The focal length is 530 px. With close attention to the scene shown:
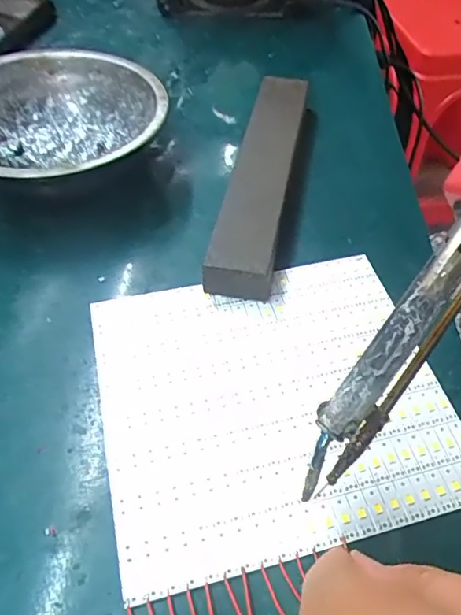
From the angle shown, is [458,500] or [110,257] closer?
[458,500]

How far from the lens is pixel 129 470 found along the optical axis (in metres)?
0.204

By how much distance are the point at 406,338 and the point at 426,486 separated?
67 millimetres

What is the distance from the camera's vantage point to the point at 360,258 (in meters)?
0.280

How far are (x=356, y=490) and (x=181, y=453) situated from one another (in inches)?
2.75

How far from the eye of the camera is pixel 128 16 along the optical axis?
48.9 centimetres

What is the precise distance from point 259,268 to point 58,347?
0.323 feet

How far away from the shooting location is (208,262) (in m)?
0.253

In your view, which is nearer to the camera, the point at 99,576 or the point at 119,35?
the point at 99,576

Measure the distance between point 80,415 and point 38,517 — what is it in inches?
1.70

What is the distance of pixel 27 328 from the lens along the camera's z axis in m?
0.256

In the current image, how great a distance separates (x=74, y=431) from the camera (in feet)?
0.714

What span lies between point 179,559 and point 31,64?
304 mm

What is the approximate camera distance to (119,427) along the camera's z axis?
216 millimetres

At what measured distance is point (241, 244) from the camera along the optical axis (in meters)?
0.263

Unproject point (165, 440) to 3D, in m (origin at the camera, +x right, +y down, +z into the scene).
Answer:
(-0.026, 0.054, 0.212)

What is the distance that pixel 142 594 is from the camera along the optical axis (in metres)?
0.174

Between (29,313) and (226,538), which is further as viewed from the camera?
(29,313)

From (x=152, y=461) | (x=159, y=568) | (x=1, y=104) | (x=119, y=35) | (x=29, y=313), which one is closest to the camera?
(x=159, y=568)

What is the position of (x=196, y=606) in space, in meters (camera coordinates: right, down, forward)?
(-0.011, 0.100, 0.171)

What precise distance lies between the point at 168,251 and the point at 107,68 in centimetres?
13.9

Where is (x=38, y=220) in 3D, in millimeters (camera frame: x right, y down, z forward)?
(-103, -46, 304)

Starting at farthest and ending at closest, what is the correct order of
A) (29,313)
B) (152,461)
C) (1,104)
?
1. (1,104)
2. (29,313)
3. (152,461)
